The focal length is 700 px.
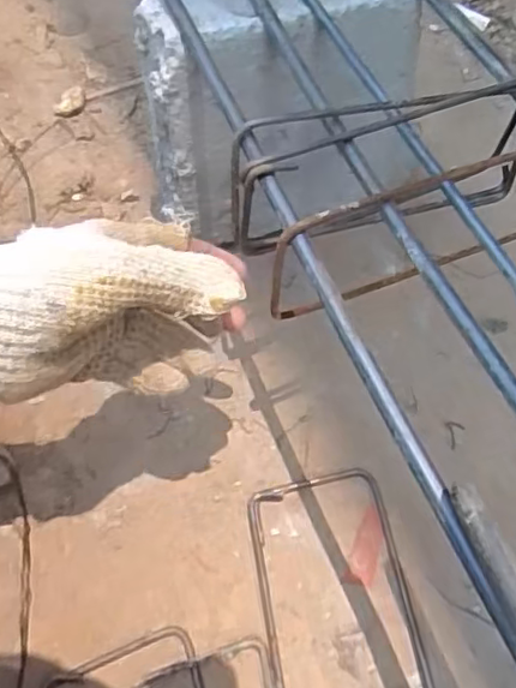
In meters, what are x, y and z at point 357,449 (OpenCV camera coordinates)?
(0.075, 0.076, 0.533)

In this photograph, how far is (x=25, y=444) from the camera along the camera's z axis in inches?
22.39

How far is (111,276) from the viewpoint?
1.002 ft

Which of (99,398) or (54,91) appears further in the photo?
(54,91)

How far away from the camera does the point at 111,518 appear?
52.9cm

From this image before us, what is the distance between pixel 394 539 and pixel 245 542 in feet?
0.335

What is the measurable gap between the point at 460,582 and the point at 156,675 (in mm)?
198

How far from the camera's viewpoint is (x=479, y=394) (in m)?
0.531

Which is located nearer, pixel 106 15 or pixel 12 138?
pixel 12 138

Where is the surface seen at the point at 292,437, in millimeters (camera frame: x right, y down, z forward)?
(28, 67, 545)

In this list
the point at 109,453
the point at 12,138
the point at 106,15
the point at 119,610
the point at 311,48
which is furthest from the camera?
the point at 106,15

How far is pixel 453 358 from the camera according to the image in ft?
1.751

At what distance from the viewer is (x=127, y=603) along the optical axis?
1.647 feet

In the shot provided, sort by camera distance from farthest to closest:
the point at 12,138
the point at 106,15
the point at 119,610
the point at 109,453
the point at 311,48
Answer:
1. the point at 106,15
2. the point at 12,138
3. the point at 109,453
4. the point at 119,610
5. the point at 311,48

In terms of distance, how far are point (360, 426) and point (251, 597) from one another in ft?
0.445

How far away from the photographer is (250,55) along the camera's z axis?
1.452ft

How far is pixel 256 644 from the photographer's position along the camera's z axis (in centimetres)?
48.1

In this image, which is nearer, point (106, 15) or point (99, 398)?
point (99, 398)

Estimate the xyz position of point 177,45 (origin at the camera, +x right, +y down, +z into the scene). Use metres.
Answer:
(-0.051, -0.187, 0.425)

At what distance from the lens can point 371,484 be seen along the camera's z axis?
523 millimetres

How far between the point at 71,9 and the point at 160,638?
681 mm

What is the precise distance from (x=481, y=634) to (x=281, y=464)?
0.569 feet

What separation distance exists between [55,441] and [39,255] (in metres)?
0.279
